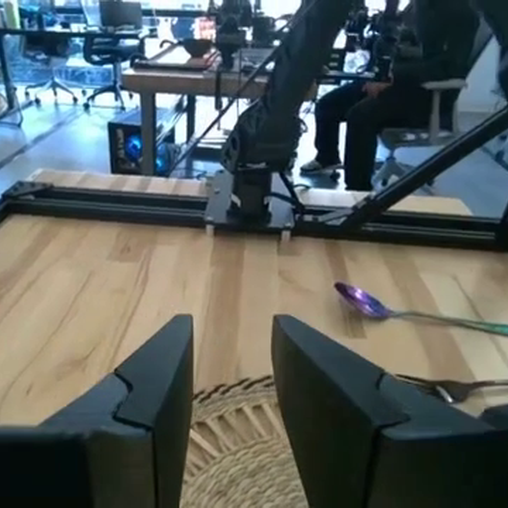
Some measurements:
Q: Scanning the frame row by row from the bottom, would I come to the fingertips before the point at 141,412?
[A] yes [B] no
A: [B] no
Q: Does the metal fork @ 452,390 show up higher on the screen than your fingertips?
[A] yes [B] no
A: [B] no
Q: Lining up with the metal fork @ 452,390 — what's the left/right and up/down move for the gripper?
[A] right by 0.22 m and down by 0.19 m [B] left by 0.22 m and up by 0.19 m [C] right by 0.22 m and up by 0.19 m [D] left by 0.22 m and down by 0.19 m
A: [A] right by 0.22 m and down by 0.19 m
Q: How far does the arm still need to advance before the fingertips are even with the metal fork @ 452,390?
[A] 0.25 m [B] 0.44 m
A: [A] 0.25 m
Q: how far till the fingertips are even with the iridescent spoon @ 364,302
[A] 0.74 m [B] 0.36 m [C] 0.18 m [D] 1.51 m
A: [B] 0.36 m
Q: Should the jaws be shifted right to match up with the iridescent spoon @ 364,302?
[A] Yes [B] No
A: [A] Yes
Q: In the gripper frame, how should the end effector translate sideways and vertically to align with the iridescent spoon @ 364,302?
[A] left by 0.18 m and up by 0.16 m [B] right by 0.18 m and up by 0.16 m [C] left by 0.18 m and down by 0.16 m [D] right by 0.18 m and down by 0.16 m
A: [D] right by 0.18 m and down by 0.16 m
